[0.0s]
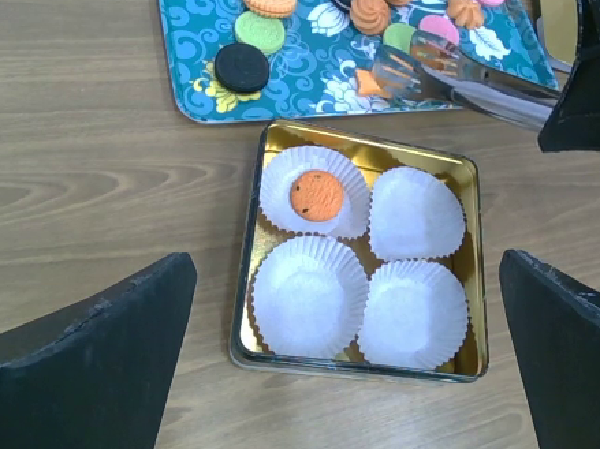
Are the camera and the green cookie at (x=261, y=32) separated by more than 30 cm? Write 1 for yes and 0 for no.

1

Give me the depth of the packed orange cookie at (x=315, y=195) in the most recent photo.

About 41.3 cm.

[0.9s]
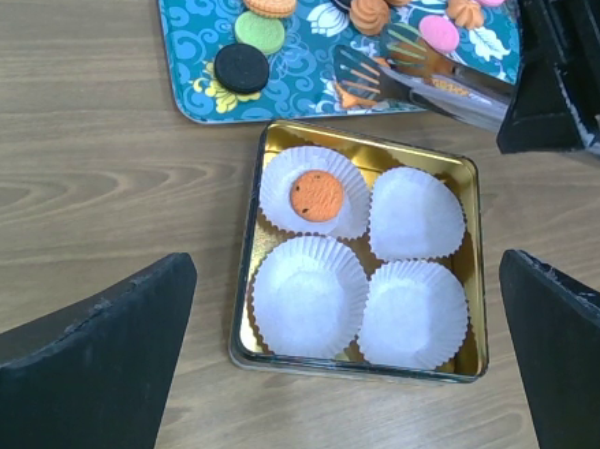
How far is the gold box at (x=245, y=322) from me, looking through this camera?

About 35.9 cm.

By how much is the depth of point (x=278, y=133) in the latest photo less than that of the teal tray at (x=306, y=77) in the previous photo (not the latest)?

6.7 cm.

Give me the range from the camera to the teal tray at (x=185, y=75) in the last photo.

About 43.8 cm.

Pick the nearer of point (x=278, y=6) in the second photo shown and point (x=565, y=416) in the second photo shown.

Point (x=565, y=416) in the second photo shown.

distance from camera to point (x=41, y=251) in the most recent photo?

About 36.9 cm.

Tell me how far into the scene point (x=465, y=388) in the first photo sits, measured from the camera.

About 39.6 cm.

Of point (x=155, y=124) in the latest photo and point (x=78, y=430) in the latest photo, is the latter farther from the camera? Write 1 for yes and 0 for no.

0

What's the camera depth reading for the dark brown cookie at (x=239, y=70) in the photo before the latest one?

About 43.8 cm.

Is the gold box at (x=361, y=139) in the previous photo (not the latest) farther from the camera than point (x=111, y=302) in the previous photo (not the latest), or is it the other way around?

The gold box at (x=361, y=139) in the previous photo (not the latest).

